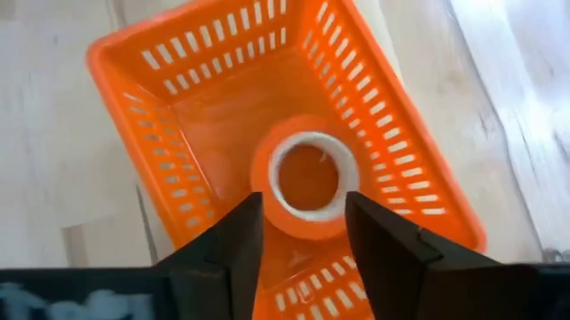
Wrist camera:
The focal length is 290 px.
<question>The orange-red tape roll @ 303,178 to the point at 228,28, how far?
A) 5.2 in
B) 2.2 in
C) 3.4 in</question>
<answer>C</answer>
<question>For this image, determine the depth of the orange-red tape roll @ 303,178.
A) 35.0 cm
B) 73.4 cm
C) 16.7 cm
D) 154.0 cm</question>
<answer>C</answer>
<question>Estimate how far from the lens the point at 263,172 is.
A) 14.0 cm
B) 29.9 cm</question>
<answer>A</answer>
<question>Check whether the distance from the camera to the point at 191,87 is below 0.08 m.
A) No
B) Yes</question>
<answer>A</answer>
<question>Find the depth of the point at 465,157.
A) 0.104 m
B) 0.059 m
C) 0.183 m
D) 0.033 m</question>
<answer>C</answer>
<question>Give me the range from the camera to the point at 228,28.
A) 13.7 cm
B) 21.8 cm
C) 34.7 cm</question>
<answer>A</answer>
